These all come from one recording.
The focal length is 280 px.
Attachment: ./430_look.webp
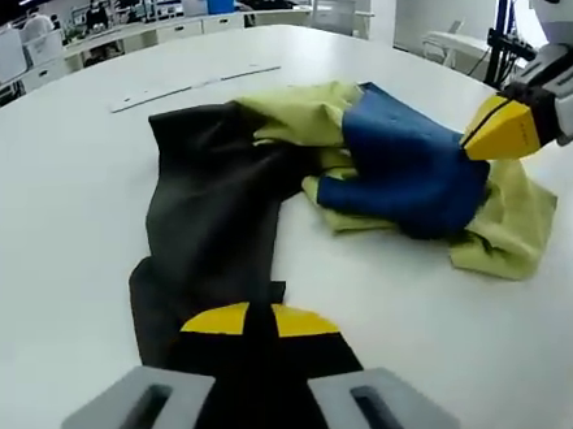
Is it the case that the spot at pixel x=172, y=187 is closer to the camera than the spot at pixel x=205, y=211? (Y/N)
N
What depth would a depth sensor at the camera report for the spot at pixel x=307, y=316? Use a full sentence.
The spot at pixel x=307, y=316 appears at a camera distance of 4.2 inches.
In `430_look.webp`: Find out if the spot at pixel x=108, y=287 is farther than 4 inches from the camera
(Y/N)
Y
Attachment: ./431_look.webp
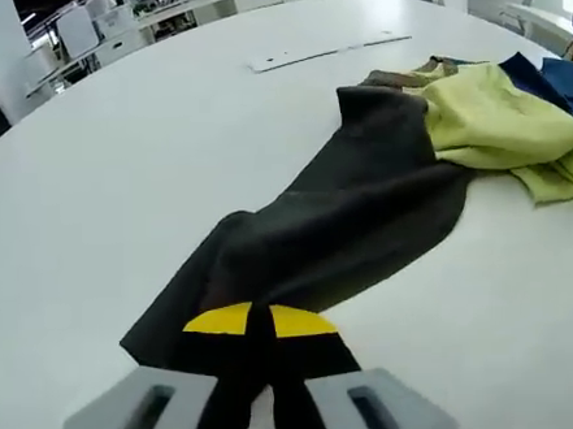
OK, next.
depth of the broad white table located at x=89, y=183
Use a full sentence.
The broad white table located at x=89, y=183 appears at a camera distance of 9.3 inches.
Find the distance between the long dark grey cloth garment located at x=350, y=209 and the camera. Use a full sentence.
Measured from the camera, the long dark grey cloth garment located at x=350, y=209 is 5.8 inches away.
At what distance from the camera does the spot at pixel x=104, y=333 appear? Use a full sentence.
Along the camera's viewing axis, the spot at pixel x=104, y=333 is 5.3 inches out.
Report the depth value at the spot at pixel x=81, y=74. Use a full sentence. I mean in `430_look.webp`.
From the lens, the spot at pixel x=81, y=74 is about 21.7 inches away.
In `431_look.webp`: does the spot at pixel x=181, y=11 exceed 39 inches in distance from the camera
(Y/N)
Y
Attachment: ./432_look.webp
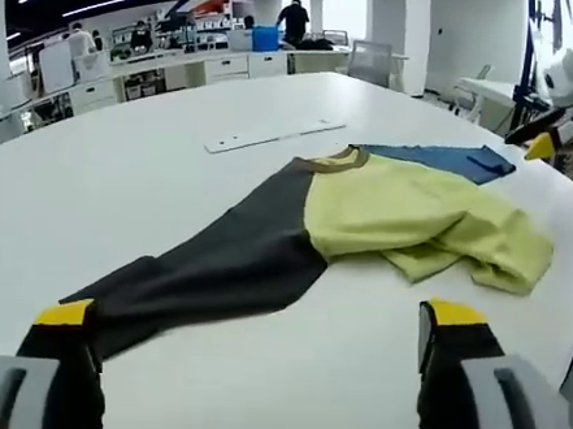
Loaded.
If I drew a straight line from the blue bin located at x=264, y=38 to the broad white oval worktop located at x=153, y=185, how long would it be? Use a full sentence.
Going straight from the blue bin located at x=264, y=38 to the broad white oval worktop located at x=153, y=185 covers 100.3 inches.
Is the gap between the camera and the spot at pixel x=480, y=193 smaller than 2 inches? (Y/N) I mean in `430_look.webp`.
N
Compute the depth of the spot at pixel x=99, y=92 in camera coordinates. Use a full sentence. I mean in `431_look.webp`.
The distance between the lens and the spot at pixel x=99, y=92 is 18.1 inches.
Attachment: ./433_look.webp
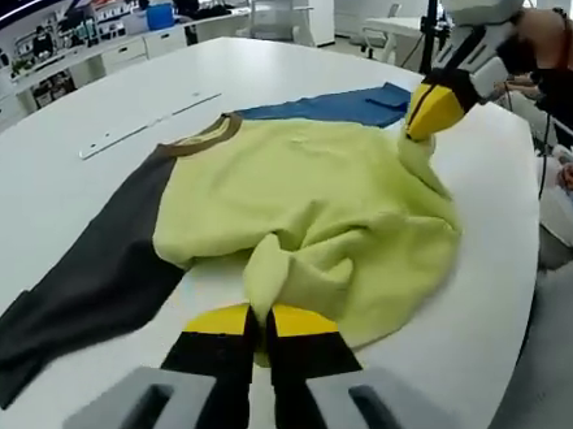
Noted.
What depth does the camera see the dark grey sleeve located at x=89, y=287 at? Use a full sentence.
The z-distance from the camera to the dark grey sleeve located at x=89, y=287 is 7.3 inches.
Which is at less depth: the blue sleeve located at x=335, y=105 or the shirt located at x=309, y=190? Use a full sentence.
Between the blue sleeve located at x=335, y=105 and the shirt located at x=309, y=190, the one that comes first in depth is the shirt.
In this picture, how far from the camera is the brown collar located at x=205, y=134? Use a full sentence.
In camera coordinates, the brown collar located at x=205, y=134 has a depth of 14.4 inches.
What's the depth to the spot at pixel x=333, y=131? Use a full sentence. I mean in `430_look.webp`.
The depth at the spot at pixel x=333, y=131 is 7.0 inches.
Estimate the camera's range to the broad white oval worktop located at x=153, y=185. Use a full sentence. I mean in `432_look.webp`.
The range from the camera to the broad white oval worktop located at x=153, y=185 is 14.4 inches.
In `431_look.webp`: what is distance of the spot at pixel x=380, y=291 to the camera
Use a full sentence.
From the lens, the spot at pixel x=380, y=291 is about 5.3 inches away.
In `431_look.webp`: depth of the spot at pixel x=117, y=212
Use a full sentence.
The distance between the lens and the spot at pixel x=117, y=212 is 7.9 inches.
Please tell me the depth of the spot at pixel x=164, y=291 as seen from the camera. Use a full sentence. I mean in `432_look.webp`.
Along the camera's viewing axis, the spot at pixel x=164, y=291 is 8.4 inches out.
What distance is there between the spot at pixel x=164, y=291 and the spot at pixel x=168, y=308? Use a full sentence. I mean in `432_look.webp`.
Taking depth into account, the spot at pixel x=164, y=291 and the spot at pixel x=168, y=308 are 0.8 inches apart.
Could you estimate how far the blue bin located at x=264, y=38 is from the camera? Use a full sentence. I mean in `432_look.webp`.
The depth at the blue bin located at x=264, y=38 is 89.9 inches.
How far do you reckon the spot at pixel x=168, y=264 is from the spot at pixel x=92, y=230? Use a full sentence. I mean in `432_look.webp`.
The segment joining the spot at pixel x=168, y=264 and the spot at pixel x=92, y=230 has a length of 5.3 inches.
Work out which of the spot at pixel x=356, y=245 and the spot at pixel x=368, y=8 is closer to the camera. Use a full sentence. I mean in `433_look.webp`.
Comparing the spot at pixel x=356, y=245 and the spot at pixel x=368, y=8, the smaller distance from the camera belongs to the spot at pixel x=356, y=245.
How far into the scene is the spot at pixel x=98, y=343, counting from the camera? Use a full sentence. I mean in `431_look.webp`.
The distance between the lens and the spot at pixel x=98, y=343 is 5.1 inches.
